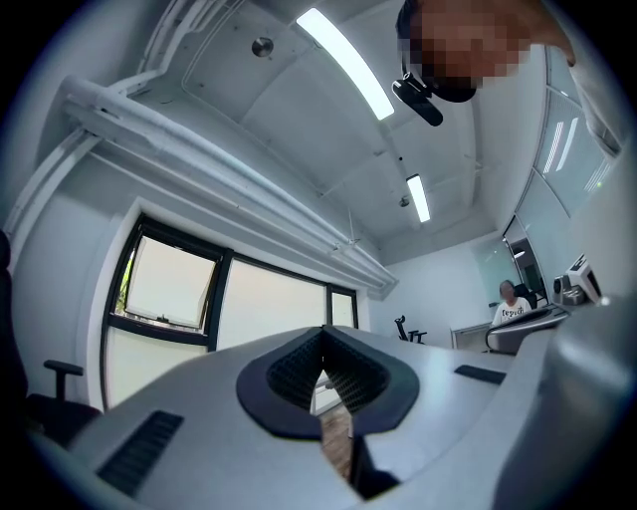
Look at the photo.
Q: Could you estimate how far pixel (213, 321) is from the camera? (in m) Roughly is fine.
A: Close to 1.10 m.
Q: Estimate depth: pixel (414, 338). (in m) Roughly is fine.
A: It's roughly 2.73 m from the lens.
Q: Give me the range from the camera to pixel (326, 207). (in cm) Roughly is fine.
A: I'd estimate 250 cm.
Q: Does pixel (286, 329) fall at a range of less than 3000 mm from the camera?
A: yep
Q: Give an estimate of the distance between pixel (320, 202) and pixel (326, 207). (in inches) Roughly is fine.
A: 6 in or so.
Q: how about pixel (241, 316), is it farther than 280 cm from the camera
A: nope
